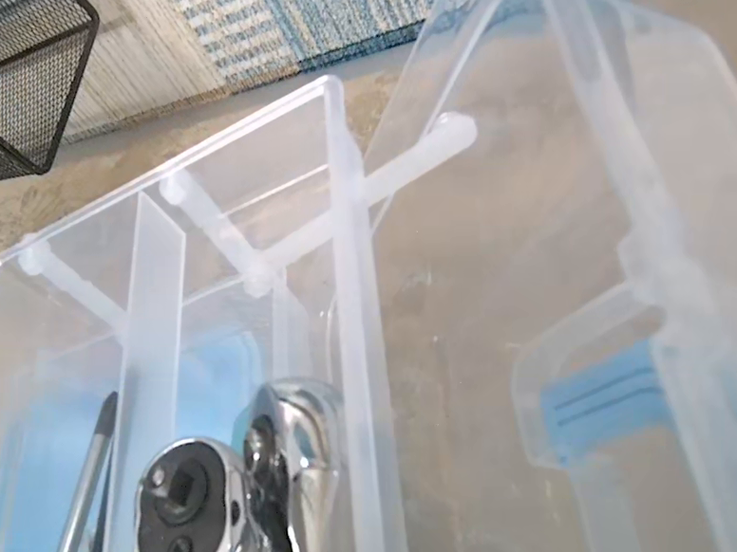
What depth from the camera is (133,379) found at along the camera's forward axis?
0.15 metres

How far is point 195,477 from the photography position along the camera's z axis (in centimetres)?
12.4

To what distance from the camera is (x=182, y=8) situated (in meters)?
0.46

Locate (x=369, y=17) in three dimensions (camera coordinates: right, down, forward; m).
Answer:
(-0.004, -0.154, 0.445)

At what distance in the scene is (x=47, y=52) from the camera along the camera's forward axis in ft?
1.53

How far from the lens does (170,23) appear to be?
0.48 meters

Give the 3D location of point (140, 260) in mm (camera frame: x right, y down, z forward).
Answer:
(-65, -4, 174)

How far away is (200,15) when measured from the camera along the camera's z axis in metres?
0.47

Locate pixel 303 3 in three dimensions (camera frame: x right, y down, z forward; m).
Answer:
(-0.047, -0.165, 0.445)

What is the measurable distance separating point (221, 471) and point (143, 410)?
37 millimetres

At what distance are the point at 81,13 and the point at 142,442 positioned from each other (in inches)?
15.51

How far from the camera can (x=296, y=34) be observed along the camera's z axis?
0.46 metres

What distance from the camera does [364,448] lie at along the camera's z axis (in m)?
0.12

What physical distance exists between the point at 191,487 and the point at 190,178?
84 mm

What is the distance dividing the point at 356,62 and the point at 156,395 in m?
0.34

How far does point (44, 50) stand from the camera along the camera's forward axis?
0.47 m

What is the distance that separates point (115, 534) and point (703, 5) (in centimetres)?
33.3
